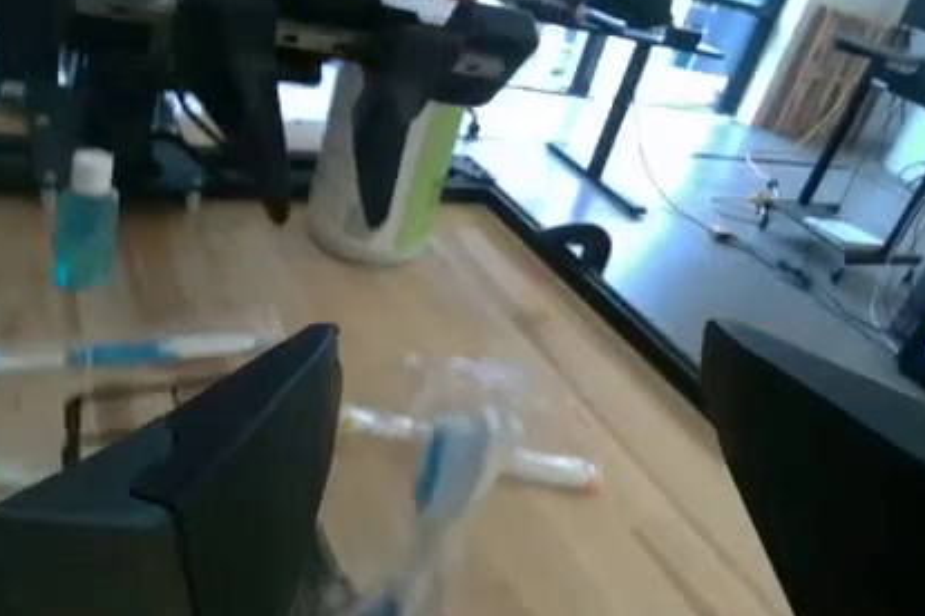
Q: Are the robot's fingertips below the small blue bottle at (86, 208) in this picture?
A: Yes.
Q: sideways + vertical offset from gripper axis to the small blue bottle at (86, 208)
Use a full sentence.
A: To line the gripper up with the small blue bottle at (86, 208) in its own frame, it should move 250 millimeters to the left and 96 millimeters down.
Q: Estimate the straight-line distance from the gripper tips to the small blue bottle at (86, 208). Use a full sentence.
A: Measured at the fingertips, my distance to the small blue bottle at (86, 208) is 427 millimeters.
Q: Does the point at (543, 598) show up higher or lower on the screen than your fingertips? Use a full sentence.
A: The point at (543, 598) is lower in the shot.
